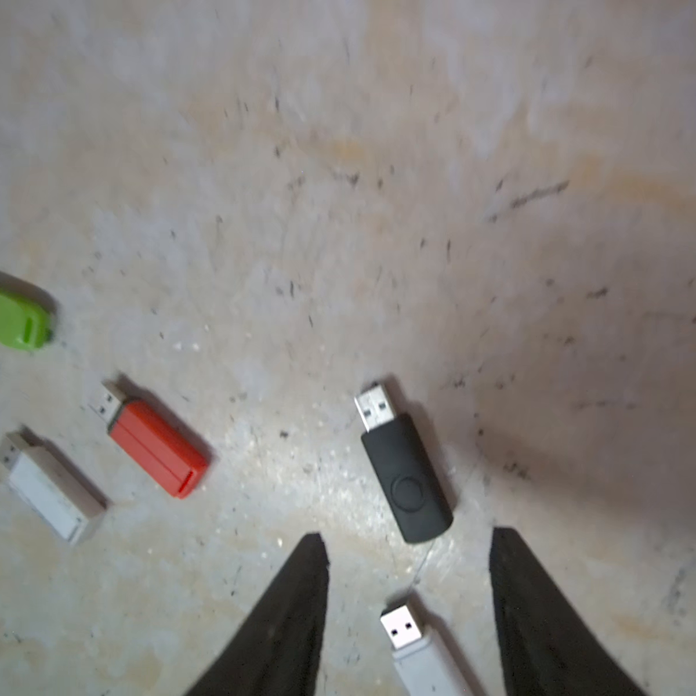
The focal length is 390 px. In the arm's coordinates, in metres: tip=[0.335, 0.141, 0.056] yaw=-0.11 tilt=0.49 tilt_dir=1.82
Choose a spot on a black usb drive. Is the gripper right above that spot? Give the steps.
Black usb drive: at (391, 438)
Going straight down, the gripper lands at: (427, 502)
Offset right in the image ≈ -0.012 m
Offset up in the image ≈ 0.020 m
Image right, in the arm's axes = (cos(yaw), sin(yaw)) = (cos(-0.11), sin(-0.11)) = (0.994, -0.110)
Image up, in the arm's axes = (-sin(yaw), cos(yaw)) = (0.110, 0.994)
Move = offset right × image right + offset up × image up = -0.012 × (0.994, -0.110) + 0.020 × (0.110, 0.994) = (-0.010, 0.021) m
New position = tip + move = (0.335, 0.141) + (-0.010, 0.021) = (0.325, 0.162) m
Distance to move = √((-0.010)² + 0.021²) = 0.023 m
Lined up (within 0.02 m)? 0.023 ≥ 0.02, so no
